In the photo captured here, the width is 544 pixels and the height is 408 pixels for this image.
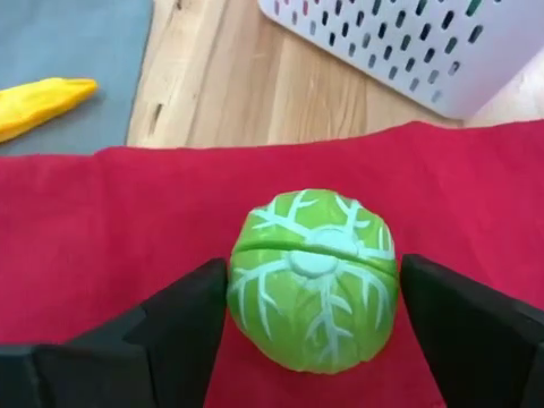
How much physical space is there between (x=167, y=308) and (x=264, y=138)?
0.100 metres

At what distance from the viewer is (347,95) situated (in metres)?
0.172

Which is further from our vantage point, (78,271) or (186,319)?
(78,271)

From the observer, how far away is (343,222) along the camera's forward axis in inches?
3.87

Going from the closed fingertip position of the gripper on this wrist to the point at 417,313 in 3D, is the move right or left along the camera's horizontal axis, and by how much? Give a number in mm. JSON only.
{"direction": "right", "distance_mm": 26}

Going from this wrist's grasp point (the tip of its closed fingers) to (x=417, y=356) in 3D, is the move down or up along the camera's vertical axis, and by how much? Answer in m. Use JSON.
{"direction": "down", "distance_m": 0.028}

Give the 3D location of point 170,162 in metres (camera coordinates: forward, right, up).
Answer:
(0.141, -0.039, 0.016)

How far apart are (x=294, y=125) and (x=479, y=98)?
7.9 centimetres

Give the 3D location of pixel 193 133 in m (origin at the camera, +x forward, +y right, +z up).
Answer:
(0.156, -0.033, 0.030)

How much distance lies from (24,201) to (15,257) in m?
0.021

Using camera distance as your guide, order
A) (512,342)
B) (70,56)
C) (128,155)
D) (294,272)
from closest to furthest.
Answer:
(512,342) → (294,272) → (128,155) → (70,56)

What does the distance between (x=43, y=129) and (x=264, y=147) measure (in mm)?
89

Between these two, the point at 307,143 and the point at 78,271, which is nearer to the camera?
the point at 78,271

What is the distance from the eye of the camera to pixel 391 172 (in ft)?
0.473

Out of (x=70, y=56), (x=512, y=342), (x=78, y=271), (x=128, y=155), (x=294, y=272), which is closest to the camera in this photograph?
(x=512, y=342)

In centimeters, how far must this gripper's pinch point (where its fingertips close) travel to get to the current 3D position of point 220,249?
3.5

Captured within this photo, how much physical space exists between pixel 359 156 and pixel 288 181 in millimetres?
32

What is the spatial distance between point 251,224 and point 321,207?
0.020 m

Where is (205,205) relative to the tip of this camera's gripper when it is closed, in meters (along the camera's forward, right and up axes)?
(0.025, -0.036, 0.020)

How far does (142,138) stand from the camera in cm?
15.4

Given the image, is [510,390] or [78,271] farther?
[78,271]

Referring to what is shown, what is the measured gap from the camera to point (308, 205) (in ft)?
0.334

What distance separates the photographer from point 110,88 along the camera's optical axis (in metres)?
0.162

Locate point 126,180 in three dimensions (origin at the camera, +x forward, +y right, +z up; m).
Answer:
(0.136, -0.053, 0.009)

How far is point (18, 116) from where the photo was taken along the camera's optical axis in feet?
0.462

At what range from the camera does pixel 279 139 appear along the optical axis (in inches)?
6.21

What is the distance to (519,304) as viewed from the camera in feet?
0.232
